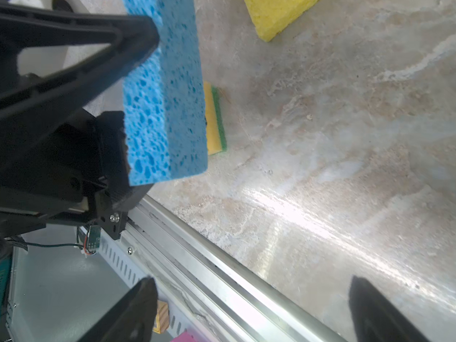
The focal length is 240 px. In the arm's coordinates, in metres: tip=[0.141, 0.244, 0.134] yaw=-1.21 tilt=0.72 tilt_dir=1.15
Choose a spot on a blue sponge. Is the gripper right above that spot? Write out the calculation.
Blue sponge: pixel (164, 86)
Where the gripper would land: (336, 221)
Offset right in the picture ≈ -0.035 m
Offset up in the picture ≈ 0.076 m
Picture right, in the arm's axes = (cos(yaw), sin(yaw)) = (cos(-1.21), sin(-1.21)) = (0.353, -0.936)
Picture up, in the arm's axes = (-sin(yaw), cos(yaw)) = (0.936, 0.353)
Move = offset right × picture right + offset up × picture up = -0.035 × (0.353, -0.936) + 0.076 × (0.936, 0.353) = (0.059, 0.060) m
Goal = tip + move = (0.141, 0.244) + (0.059, 0.060) = (0.200, 0.304) m
Length of the move = √(0.059² + 0.060²) = 0.084 m
Lined up (within 0.02 m)? 0.084 ≥ 0.02, so no
